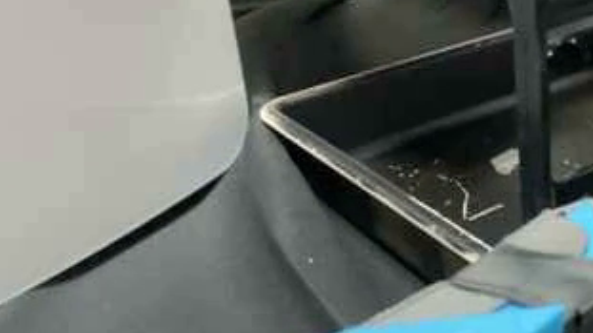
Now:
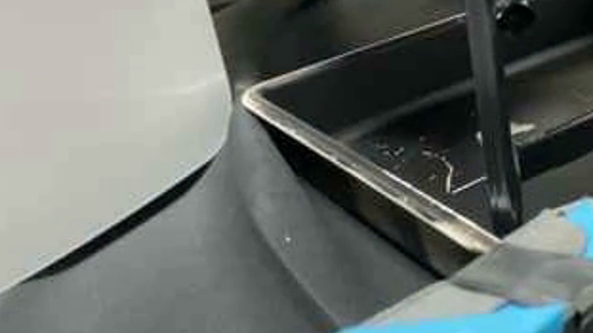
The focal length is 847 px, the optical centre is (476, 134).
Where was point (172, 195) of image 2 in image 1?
[183, 207]
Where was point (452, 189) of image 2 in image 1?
[469, 215]
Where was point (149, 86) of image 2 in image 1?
[171, 96]
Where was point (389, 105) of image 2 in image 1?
[404, 126]
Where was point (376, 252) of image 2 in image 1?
[394, 276]
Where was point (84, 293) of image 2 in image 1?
[97, 304]
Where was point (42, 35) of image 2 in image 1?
[71, 40]
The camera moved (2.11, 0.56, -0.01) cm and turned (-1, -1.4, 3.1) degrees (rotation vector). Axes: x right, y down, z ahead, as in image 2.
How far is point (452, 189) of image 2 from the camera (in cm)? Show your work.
In image 1: (469, 215)
Lens distortion: small
Corrected for the turn = (469, 215) rotated by (1, 1.4, -3.1) degrees = (494, 200)
Disparity in x = 494 - 452 = 42 px
Pixels from centre = 494 - 476 = 18 px
Depth = (focal length * move right - pixels from centre * move ahead) / disparity = (847 * 2.11 - 18 * (-0.01)) / 42 = (1787.17 - (-0.18)) / 42 = 1787.35 / 42 = 42.6 cm
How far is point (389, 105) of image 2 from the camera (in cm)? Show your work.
In image 1: (404, 126)
Lens distortion: small
Corrected for the turn = (404, 126) rotated by (1, 1.4, -3.1) degrees = (424, 115)
Disparity in x = 424 - 389 = 35 px
Pixels from centre = 424 - 476 = -52 px
Depth = (focal length * move right - pixels from centre * move ahead) / disparity = (847 * 2.11 - (-52) * (-0.01)) / 35 = (1787.17 - 0.52) / 35 = 1786.65 / 35 = 51.0 cm
